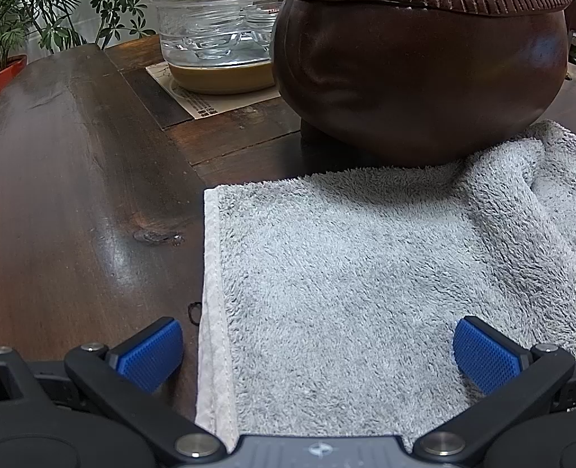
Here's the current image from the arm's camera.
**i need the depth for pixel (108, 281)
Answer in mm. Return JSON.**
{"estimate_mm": 189}

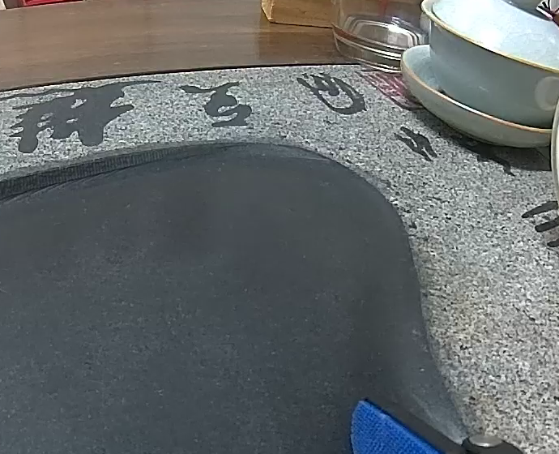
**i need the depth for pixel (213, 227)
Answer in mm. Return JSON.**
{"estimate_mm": 213}

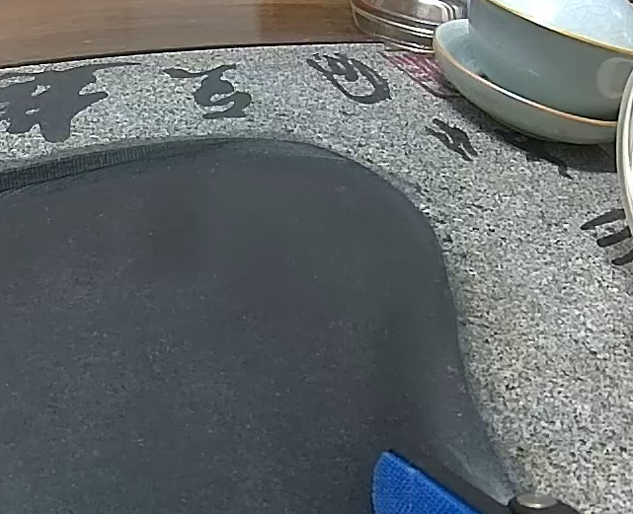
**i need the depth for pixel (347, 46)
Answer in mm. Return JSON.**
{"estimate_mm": 347}

